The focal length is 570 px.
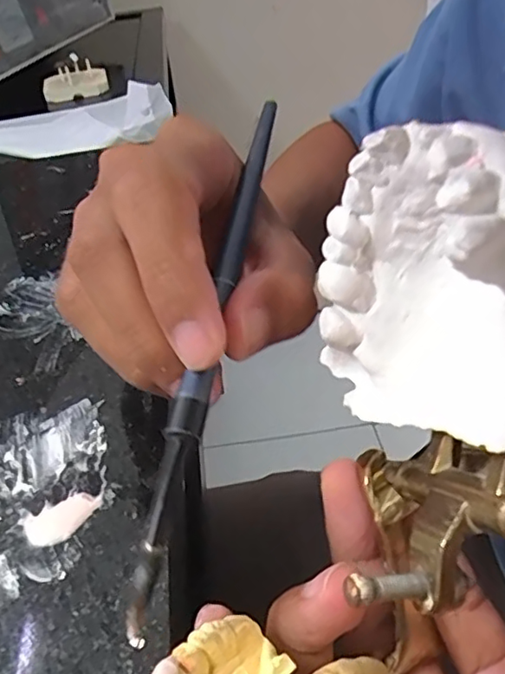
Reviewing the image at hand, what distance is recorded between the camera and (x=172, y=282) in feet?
0.43

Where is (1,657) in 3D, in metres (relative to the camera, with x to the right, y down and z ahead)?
(-0.063, 0.081, 0.139)

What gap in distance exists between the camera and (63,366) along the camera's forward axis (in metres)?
0.22

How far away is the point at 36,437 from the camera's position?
0.20 metres

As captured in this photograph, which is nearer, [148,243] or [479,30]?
[148,243]

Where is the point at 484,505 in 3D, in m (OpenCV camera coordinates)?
(0.046, 0.033, 0.114)

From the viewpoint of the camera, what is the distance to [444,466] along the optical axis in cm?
13.0

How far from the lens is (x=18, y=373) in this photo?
22.1 centimetres

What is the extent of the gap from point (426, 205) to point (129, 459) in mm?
121

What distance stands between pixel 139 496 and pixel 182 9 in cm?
93.0

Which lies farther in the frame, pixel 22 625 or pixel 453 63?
pixel 453 63

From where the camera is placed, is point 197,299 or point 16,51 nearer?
point 197,299

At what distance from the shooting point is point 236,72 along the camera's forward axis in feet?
3.33

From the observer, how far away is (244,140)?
1.04 metres

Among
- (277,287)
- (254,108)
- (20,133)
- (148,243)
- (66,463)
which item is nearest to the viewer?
(148,243)

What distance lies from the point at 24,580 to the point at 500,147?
6.13 inches

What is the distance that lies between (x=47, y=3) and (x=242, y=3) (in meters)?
0.45

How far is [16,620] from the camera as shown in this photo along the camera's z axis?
14.6cm

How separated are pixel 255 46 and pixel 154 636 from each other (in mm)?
1051

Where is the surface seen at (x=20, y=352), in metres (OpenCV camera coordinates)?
(-0.096, 0.006, 0.231)

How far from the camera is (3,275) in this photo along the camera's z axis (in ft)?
0.91

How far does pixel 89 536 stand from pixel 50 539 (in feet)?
0.04

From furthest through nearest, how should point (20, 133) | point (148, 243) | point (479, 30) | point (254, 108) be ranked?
point (254, 108)
point (20, 133)
point (479, 30)
point (148, 243)
